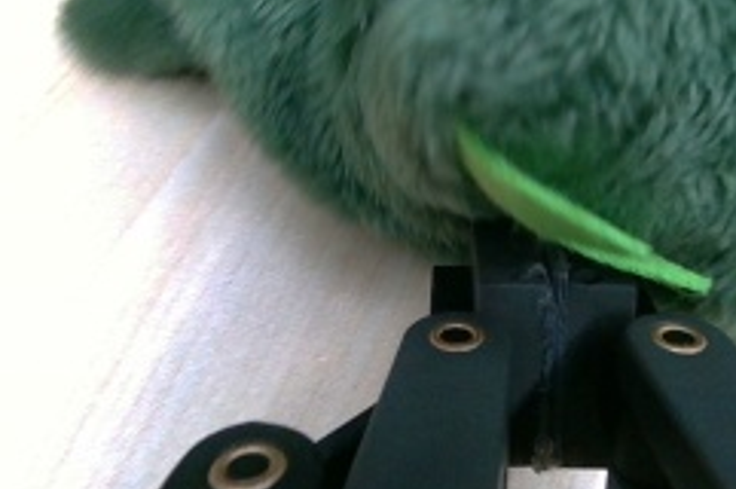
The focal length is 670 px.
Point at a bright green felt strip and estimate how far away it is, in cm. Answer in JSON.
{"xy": [575, 224], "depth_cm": 7.7}
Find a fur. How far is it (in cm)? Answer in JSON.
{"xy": [615, 19], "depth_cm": 8.1}
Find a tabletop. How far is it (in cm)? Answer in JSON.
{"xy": [50, 328], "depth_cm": 10.5}
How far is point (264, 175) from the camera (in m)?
0.120
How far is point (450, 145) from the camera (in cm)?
7.5
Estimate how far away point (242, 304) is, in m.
0.109
